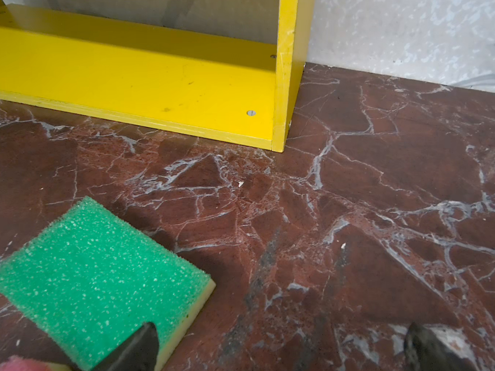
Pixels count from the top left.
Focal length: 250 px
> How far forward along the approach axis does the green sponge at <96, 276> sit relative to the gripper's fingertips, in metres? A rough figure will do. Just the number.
0.05
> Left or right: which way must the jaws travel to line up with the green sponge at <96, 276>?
left
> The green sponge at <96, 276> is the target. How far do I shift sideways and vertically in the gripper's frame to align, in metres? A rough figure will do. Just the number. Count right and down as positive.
[-0.11, 0.02]
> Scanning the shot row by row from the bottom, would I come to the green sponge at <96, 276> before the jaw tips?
no
